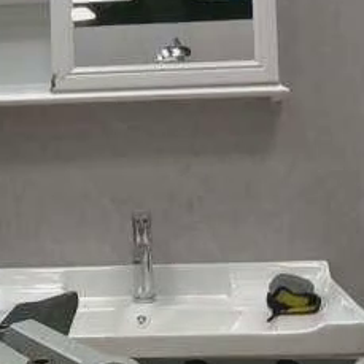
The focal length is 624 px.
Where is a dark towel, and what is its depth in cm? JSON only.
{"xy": [295, 293], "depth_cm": 118.5}
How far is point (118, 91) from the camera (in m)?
1.304
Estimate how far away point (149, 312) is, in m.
1.285
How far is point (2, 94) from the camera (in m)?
1.322
